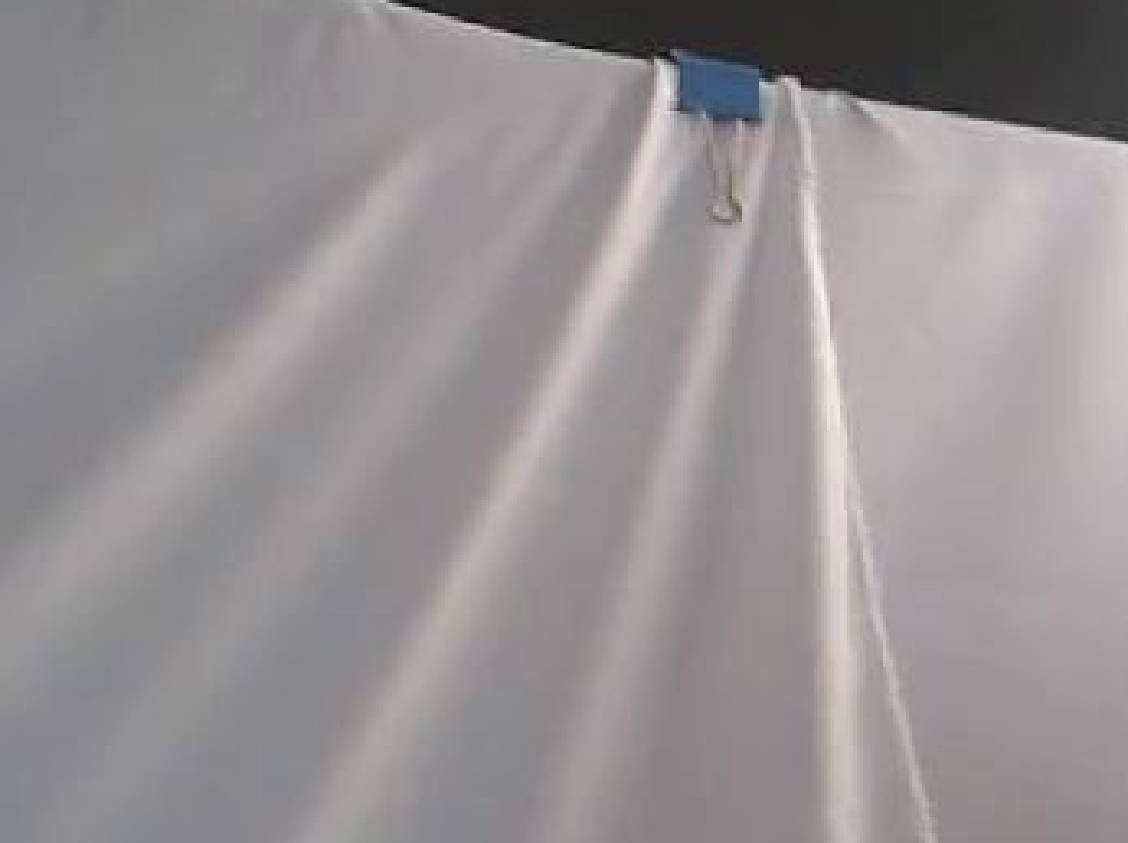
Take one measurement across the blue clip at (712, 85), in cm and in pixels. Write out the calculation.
Real size ≈ 4.6 cm
Endpoints: (678, 83), (760, 90)
Size in pixels = √((760 - 678)² + (90 - 83)²) = 82 px
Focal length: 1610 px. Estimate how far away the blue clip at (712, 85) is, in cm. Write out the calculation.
Distance from the camera = focal length · real size / size in pixels = 1610 · 4.6 / 82 = 90.3 cm
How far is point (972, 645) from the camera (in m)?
0.899
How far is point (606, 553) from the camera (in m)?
0.796
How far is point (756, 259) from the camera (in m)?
0.867
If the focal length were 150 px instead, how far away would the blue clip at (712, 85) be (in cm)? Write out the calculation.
Distance from the camera = focal length · real size / size in pixels = 150 · 4.6 / 82 = 8.4 cm
